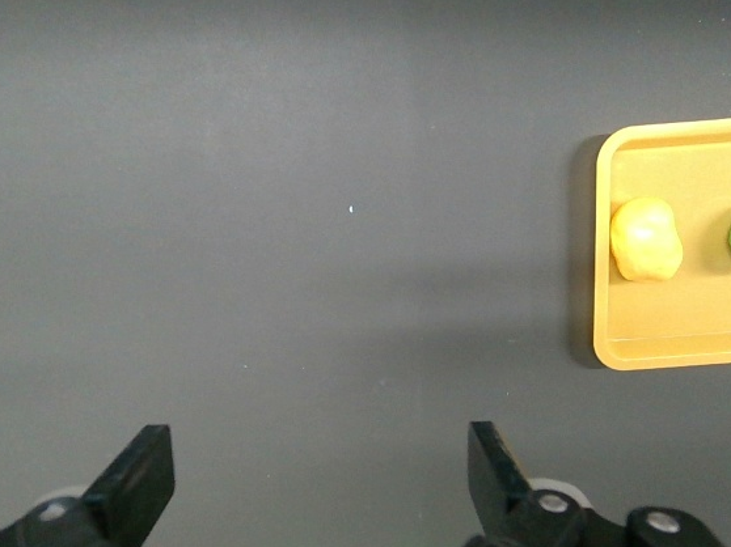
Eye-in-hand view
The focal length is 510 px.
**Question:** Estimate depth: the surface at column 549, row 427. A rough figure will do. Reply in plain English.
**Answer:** The depth of the surface at column 549, row 427 is 61 centimeters.

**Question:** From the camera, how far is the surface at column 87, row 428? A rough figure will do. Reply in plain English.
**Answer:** Looking through the camera, the surface at column 87, row 428 is about 60 centimeters away.

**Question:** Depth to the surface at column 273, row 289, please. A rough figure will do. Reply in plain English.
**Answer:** The camera is separated from the surface at column 273, row 289 by 57 centimeters.

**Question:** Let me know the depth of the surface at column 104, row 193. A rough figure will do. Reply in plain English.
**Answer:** Relative to the camera, the surface at column 104, row 193 sits at a depth of 54 centimeters.

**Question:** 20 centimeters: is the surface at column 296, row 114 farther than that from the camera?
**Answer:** yes

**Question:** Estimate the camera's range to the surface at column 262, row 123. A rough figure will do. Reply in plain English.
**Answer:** The scene depth at the surface at column 262, row 123 is 53 centimeters.

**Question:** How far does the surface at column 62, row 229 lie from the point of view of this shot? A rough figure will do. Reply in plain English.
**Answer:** Seen from the camera, the surface at column 62, row 229 lies at a depth of 55 centimeters.

